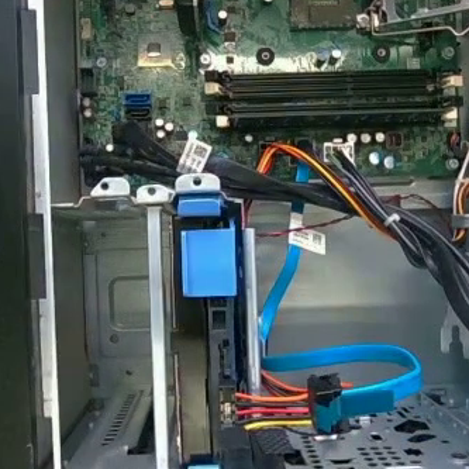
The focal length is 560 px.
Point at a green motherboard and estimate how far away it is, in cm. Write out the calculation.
Location: (269, 59)
Opposite edges: (79, 35), (454, 35)
Span in pixels = 454 - 79 = 375 px
Actual span ~ 24.1 cm
Depth = focal length * actual span / span in pixels = 560 * 24.1 / 375 = 36.0 cm
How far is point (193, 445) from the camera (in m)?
0.22
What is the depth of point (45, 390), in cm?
20.8
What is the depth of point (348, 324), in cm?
37.9
